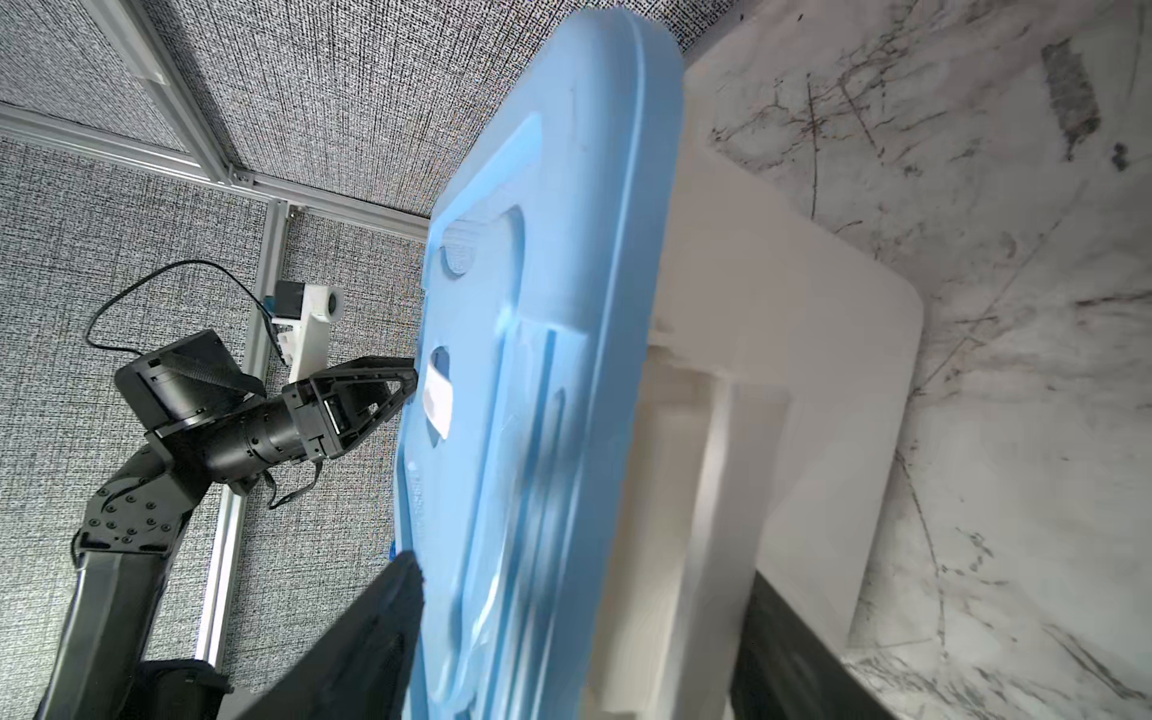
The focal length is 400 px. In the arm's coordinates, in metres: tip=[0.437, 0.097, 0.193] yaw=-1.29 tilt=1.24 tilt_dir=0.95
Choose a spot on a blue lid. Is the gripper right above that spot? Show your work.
Blue lid: at (546, 233)
Going straight down, the gripper lands at: (554, 575)
Gap right in the picture ≈ 0.026 m
Gap up in the picture ≈ 0.068 m
Picture right, in the arm's axes = (cos(yaw), sin(yaw)) = (cos(-1.29), sin(-1.29)) = (0.277, -0.961)
Picture up, in the arm's axes = (-sin(yaw), cos(yaw)) = (0.961, 0.277)
Move = gap right · picture right + gap up · picture up = 0.026 · (0.277, -0.961) + 0.068 · (0.961, 0.277) = (0.073, -0.006) m
Goal = tip + move = (0.437, 0.097) + (0.073, -0.006) = (0.510, 0.091) m
Length of the move = √(0.073² + (-0.006)²) = 0.073 m
Lined up (within 0.02 m)? 0.073 ≥ 0.02, so no
